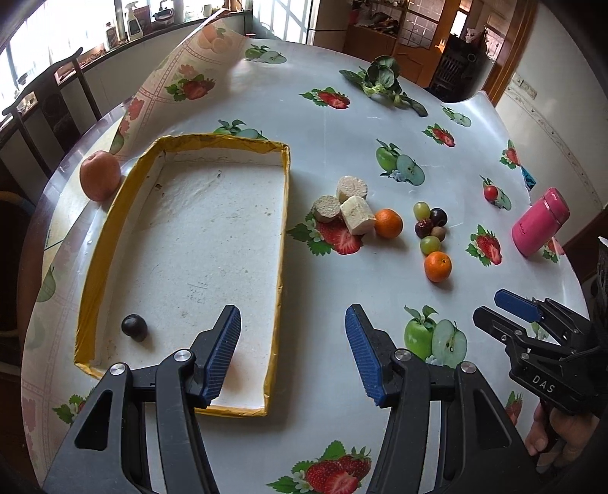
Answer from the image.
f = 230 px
In this image, is the cut block located at 360,220 narrower than 0.075 meters? Answer yes or no.
yes
